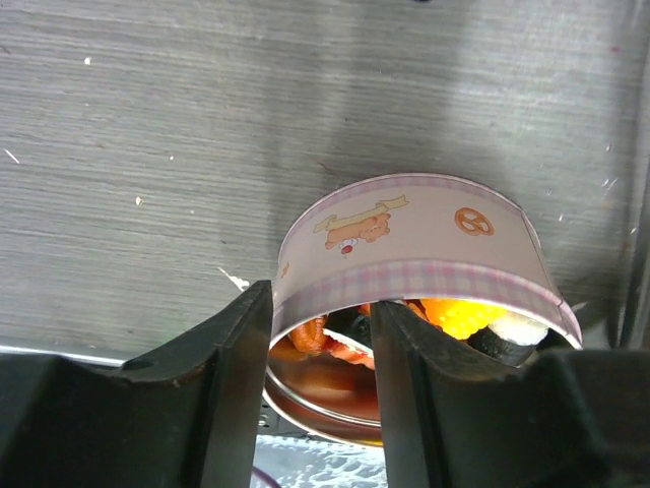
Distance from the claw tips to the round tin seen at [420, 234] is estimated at 0.042m.
